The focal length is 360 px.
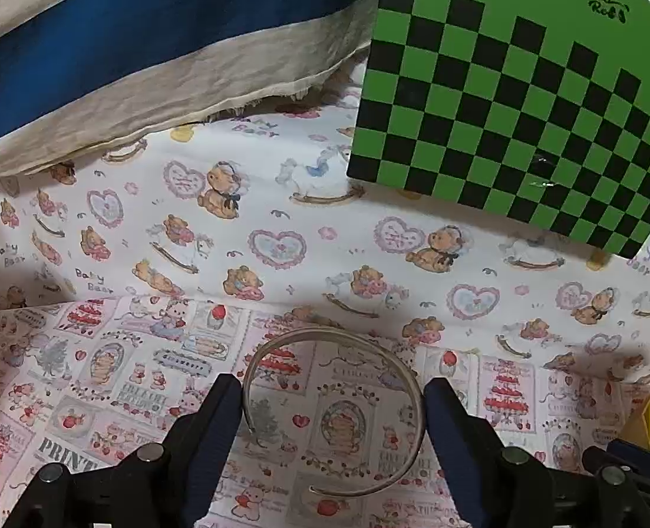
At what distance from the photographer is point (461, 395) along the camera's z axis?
9.25 inches

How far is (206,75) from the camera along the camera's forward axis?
0.174 m

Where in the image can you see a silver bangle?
(334, 408)

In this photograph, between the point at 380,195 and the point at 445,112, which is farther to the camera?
the point at 380,195

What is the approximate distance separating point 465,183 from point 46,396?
30.4 centimetres

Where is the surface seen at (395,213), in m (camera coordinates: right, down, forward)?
(0.039, -0.028, 0.197)

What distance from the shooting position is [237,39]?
16.3cm

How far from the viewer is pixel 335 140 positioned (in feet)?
0.643

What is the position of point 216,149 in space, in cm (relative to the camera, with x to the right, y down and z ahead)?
(-6.1, -6.5, 19.2)

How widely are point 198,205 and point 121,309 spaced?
0.131 metres

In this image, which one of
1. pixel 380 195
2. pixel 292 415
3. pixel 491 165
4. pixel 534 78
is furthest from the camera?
pixel 292 415

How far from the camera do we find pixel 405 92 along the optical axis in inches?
5.27

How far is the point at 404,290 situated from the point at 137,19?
0.226 metres

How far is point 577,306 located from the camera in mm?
211

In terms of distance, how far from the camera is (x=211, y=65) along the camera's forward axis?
0.170 m

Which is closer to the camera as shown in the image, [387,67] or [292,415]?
[387,67]

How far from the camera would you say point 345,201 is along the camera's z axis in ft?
0.650
